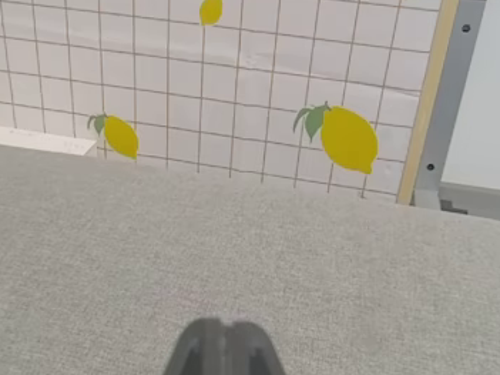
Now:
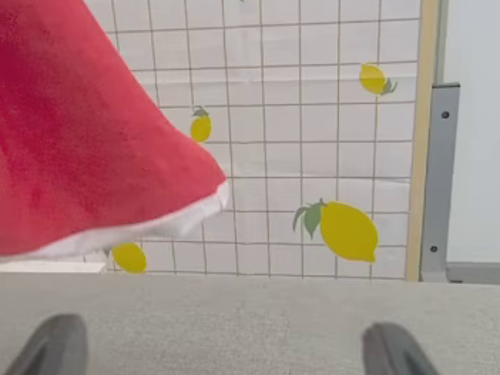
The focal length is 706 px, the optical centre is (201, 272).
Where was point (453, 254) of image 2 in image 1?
[448, 175]
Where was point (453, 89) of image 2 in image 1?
[479, 1]
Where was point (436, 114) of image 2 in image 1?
[458, 27]
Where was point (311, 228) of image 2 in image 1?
[311, 131]
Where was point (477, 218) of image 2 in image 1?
[478, 141]
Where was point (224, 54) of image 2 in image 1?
out of view
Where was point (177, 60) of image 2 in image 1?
out of view
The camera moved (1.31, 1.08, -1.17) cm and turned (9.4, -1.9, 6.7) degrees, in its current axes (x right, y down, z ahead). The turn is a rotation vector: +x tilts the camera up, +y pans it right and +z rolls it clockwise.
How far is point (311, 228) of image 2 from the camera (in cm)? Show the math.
Match in image 1: (311, 131)
Lens distortion: small
With the camera's turn undone = (311, 131) rotated by (-9.4, 1.9, -6.7) degrees = (322, 235)
Parallax in x = 322 − 311 = 11 px
Pixels from centre = 322 − 201 = 121 px
Depth = (focal length × move right − pixels from centre × move ahead) ÷ parallax = (706 × 1.31 − 121 × (-1.17)) ÷ 11 = (924.86 − (-141.57)) ÷ 11 = 1066.43 ÷ 11 = 96.9 cm
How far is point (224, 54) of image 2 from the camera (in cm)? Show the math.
Match in image 1: out of view, so can't triangulate
Estimated depth ≈ 91.3 cm
